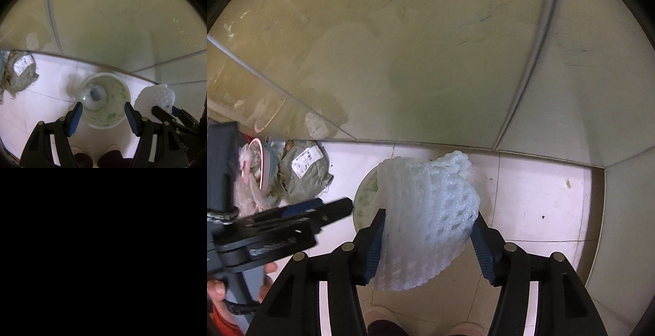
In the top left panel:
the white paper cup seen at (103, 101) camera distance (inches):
14.9
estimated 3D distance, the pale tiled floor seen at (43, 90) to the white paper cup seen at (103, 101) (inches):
12.1
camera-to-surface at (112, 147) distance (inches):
15.4
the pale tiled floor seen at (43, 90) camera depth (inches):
11.9
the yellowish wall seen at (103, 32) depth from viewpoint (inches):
5.8
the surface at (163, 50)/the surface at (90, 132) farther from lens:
surface at (90, 132)
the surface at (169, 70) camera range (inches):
9.5
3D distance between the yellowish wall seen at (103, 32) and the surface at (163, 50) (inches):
6.1
